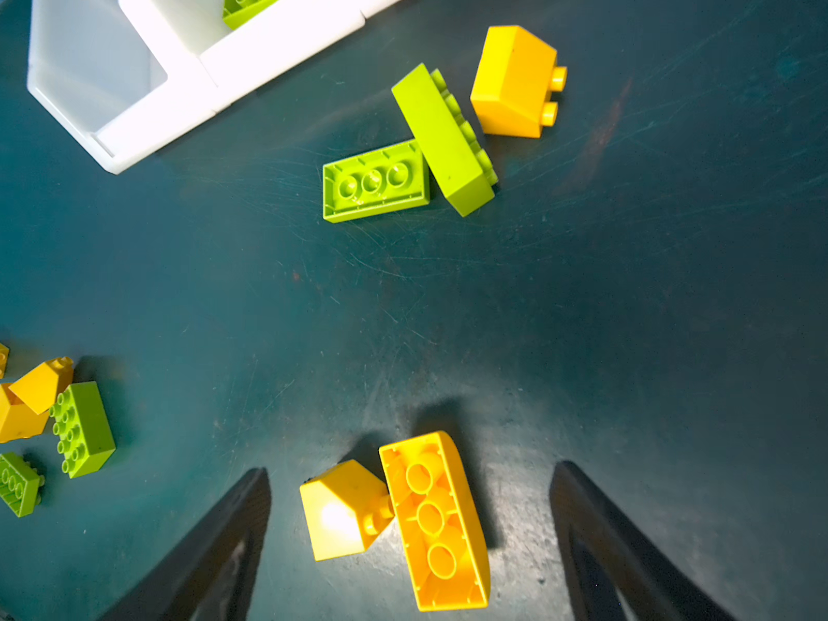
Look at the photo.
The arm's lateral step to align the jaws with the larger yellow lego at 424,467 is 0.01 meters to the right.
For the TCP to aim directly at the green brick at 458,160, the required in-plane correction is 0.02 meters to the right and 0.07 meters up.
Straight-line range from the fingertips to the yellow cube brick at 13,421: 0.42 meters.
